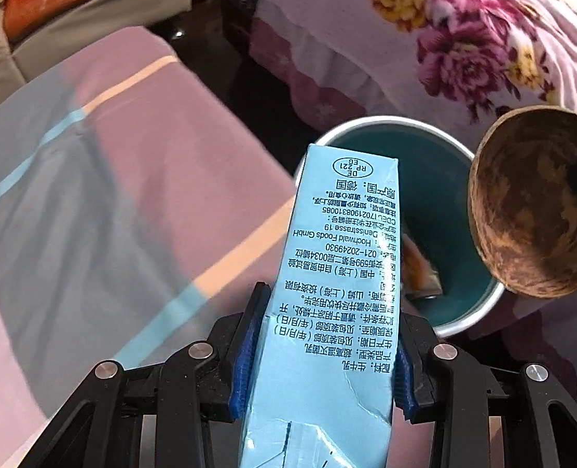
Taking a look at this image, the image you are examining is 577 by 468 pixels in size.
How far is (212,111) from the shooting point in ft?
0.800

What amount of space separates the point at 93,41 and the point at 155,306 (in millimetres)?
1012

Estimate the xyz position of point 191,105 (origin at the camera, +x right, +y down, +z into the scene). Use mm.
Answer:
(-84, -107, 245)

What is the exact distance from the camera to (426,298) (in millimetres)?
393

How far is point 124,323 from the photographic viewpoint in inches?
6.97

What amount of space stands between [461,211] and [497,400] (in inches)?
13.32

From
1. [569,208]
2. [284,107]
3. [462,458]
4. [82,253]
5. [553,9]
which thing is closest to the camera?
[462,458]

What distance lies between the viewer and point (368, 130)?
318 mm

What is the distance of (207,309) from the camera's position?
0.184 metres

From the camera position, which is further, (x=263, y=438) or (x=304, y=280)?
(x=304, y=280)

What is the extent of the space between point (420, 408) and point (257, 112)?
0.984m

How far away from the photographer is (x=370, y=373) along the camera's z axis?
3.09 inches

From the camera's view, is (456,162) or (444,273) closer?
(456,162)

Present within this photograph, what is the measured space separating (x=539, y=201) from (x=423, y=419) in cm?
15.0

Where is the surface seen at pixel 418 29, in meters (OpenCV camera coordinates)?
(0.158, -0.257, 0.316)

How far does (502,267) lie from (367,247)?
9.5 centimetres

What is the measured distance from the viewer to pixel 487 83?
0.933 ft

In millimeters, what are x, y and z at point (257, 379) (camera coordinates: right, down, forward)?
(-9, 39, 79)

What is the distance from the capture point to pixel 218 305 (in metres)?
0.186

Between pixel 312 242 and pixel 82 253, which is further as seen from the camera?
pixel 82 253

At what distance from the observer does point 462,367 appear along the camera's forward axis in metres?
0.067

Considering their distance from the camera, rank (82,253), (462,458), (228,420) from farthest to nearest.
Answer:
(82,253)
(228,420)
(462,458)

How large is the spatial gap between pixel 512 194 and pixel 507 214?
12mm
